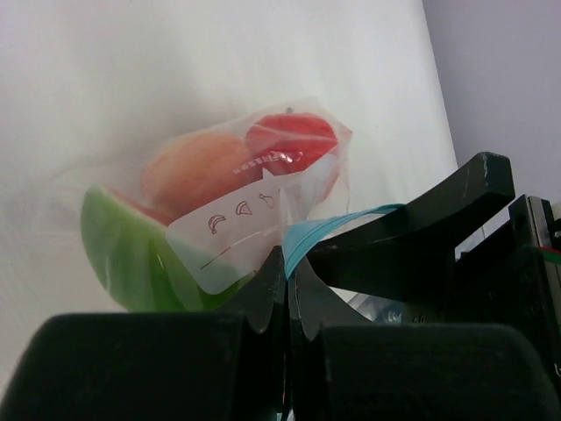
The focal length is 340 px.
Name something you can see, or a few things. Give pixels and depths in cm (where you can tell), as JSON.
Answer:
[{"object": "light blue zip strip", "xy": [337, 224]}, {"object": "orange-peach fruit", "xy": [194, 171], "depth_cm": 20.9}, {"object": "zip-top bag", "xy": [254, 220], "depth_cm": 17.6}, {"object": "red tomato ball", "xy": [293, 141], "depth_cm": 21.7}, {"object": "green-and-red watermelon wedge", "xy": [131, 254], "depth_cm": 19.2}]

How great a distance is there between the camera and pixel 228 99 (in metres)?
0.281

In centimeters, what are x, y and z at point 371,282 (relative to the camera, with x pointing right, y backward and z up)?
(4.5, -17.6, -3.7)

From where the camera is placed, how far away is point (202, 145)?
0.719 ft

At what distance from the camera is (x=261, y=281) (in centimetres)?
10.2

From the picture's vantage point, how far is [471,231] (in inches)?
5.25

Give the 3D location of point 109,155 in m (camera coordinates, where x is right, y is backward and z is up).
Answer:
(-0.111, -0.214, 0.035)

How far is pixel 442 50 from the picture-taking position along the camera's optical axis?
1.997 feet

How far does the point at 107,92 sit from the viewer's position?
8.50 inches

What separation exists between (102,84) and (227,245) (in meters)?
0.136

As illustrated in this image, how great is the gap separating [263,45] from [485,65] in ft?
1.515

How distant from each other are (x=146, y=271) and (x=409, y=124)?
0.441m

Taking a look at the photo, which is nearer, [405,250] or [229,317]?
[229,317]

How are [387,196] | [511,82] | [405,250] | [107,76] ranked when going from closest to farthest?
[405,250], [107,76], [387,196], [511,82]

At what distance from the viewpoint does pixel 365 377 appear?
3.0 cm

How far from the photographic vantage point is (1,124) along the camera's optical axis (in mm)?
178

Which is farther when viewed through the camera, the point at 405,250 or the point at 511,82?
the point at 511,82

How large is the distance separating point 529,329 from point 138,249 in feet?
0.583
